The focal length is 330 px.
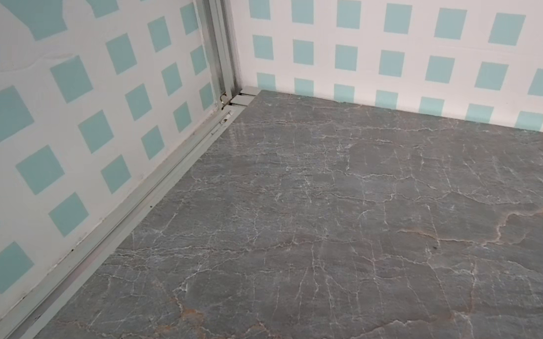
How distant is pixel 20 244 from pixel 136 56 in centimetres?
20.1

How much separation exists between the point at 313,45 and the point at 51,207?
1.115 ft

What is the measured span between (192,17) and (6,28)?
222 mm

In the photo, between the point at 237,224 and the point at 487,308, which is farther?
the point at 237,224

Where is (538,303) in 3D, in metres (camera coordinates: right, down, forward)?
(0.182, 0.086, 0.198)

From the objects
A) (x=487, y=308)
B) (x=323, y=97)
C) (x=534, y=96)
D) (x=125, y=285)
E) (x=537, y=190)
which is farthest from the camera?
(x=323, y=97)

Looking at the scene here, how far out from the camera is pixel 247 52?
1.648ft

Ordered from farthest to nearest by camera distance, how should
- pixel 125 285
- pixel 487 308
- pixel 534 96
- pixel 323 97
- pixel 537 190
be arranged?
1. pixel 323 97
2. pixel 534 96
3. pixel 537 190
4. pixel 125 285
5. pixel 487 308

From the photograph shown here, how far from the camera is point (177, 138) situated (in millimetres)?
466

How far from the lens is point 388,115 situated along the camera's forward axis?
395mm

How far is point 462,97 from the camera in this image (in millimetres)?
401

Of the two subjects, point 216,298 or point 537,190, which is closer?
point 216,298

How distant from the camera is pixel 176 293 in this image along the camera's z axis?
242 mm

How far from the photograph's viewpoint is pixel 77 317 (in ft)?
0.78

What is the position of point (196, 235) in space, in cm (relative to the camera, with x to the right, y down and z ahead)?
(-5.9, 5.2, 28.2)

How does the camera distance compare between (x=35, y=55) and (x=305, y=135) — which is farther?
(x=305, y=135)

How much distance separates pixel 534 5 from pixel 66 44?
45.5 cm

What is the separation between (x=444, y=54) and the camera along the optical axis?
385 millimetres

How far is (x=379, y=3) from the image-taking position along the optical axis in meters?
0.39

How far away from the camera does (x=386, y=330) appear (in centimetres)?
20.0

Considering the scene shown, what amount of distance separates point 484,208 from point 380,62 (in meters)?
0.23

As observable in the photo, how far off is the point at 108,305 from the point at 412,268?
21.6cm

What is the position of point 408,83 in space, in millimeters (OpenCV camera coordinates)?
(183, -106, 423)
